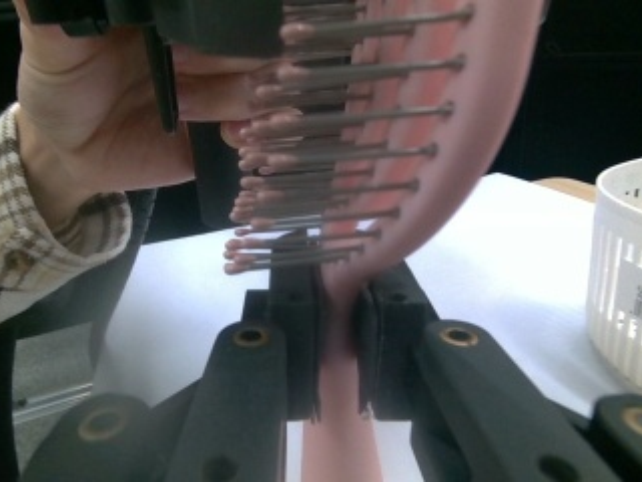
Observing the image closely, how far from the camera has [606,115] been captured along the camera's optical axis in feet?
3.898

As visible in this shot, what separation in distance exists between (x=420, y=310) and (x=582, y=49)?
1.396m

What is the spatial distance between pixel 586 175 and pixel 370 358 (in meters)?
1.388

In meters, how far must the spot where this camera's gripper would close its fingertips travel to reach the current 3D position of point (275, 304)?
0.037

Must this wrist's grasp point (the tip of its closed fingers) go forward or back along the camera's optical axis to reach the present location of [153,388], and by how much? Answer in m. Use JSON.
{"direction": "forward", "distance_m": 0.169}

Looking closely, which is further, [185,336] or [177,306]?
[177,306]

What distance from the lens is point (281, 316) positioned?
7.7 centimetres

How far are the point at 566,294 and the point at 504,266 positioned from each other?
56 mm

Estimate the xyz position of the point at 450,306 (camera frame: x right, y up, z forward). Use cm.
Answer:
(9.7, -4.9, 33.6)

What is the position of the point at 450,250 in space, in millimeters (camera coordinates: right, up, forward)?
(122, -9, 421)

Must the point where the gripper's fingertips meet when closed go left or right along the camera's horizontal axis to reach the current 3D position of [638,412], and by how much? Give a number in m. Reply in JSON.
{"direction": "right", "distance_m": 0.040}

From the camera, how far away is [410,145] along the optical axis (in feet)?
0.218

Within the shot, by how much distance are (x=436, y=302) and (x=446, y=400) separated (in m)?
0.291

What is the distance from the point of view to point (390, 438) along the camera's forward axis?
0.757 feet

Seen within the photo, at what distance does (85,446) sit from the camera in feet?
0.165

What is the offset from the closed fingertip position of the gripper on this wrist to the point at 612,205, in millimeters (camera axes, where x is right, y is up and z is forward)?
(150, 26, 122)

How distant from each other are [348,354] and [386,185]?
36mm

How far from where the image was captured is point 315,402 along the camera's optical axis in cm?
8.5

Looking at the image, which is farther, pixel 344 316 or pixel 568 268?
pixel 568 268

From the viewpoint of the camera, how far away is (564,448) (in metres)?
0.050

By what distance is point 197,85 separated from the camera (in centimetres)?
15.2

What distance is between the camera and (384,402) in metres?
0.080

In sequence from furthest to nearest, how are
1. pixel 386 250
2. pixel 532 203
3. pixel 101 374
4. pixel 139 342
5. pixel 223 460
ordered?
pixel 532 203 → pixel 139 342 → pixel 101 374 → pixel 386 250 → pixel 223 460

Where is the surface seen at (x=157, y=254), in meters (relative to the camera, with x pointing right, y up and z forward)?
(-0.187, -0.015, 0.485)

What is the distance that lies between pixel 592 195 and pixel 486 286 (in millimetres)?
301

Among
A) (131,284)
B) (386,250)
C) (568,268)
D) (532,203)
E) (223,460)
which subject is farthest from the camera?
(532,203)

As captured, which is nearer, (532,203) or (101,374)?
(101,374)
